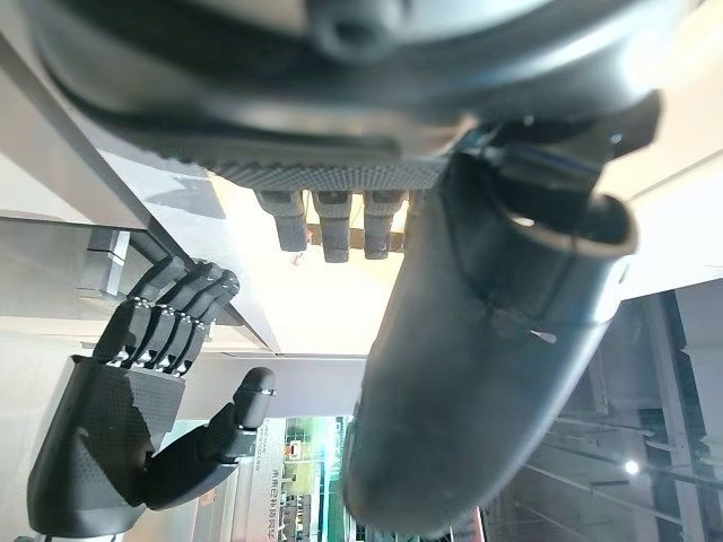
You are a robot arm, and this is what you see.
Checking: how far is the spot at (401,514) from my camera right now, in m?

0.088m

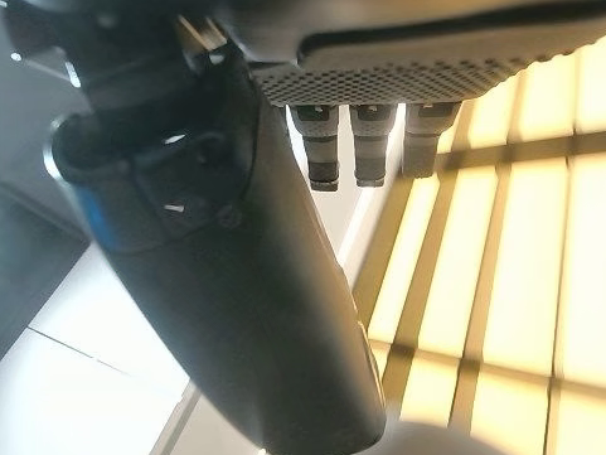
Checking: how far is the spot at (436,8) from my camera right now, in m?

0.047m

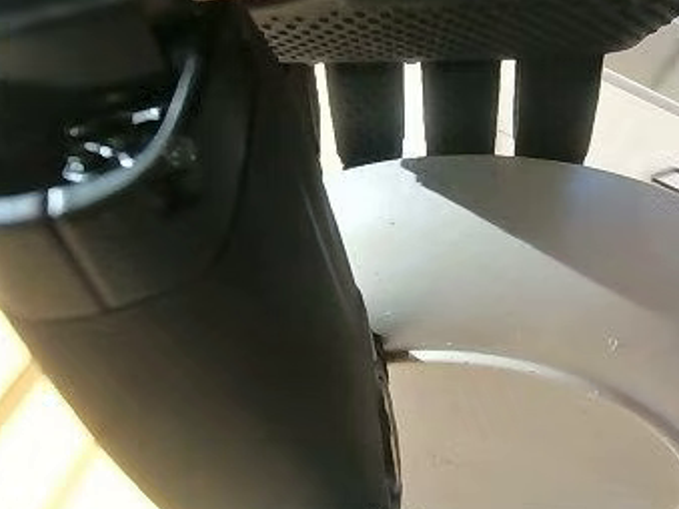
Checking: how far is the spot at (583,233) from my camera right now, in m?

0.112m

